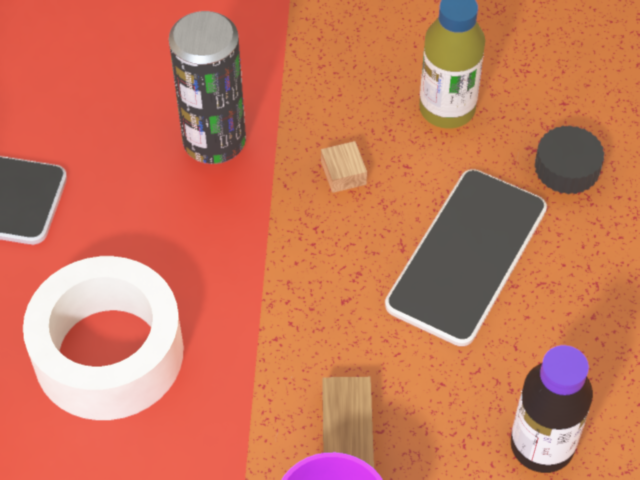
Is distance camera to the can at (208, 86) smaller than 73 cm?
[A] Yes
[B] No
Answer: B
Is the bottle at (552, 411) nearer to the camera than the phone at (466, 257), or the other way round?
[A] the phone
[B] the bottle
Answer: B
The spot at pixel (450, 332) closer than 300 cm to the lens?
[A] Yes
[B] No
Answer: A
What's the distance between the phone at (466, 257) and the bottle at (552, 411)?
[A] 41.2 cm
[B] 9.4 cm
[C] 4.5 cm
[D] 19.7 cm
Answer: D
Compare the depth of the spot at pixel (518, 62) and the spot at pixel (148, 306). Which is farther?
[A] the spot at pixel (148, 306)
[B] the spot at pixel (518, 62)
Answer: B
Can you measure the can at (208, 86) to the spot at pixel (450, 332)?
[A] 43.9 cm
[B] 26.3 cm
Answer: B
